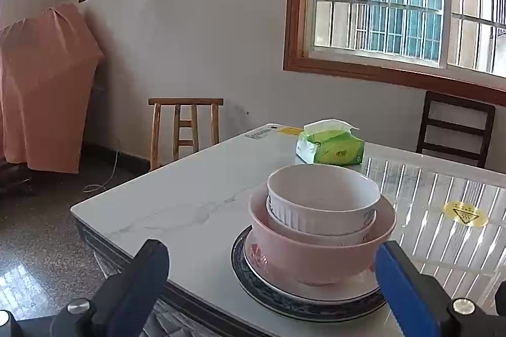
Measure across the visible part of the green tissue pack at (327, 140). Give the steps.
Physical size ≈ 15.4 cm
Opposite edges: (297, 139), (364, 143)
Apparent size = sqrt((364 - 297)^2 + (143 - 139)^2) = 67 px
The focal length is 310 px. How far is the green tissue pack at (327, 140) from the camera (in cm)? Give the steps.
Depth = focal length * physical size / apparent size = 310 * 15.4 / 67 = 71.3 cm
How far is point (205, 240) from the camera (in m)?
0.41
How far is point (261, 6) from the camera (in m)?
1.43
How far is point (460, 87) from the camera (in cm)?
113.7
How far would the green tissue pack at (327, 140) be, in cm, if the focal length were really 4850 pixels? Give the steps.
Depth = focal length * physical size / apparent size = 4850 * 15.4 / 67 = 1114.8 cm
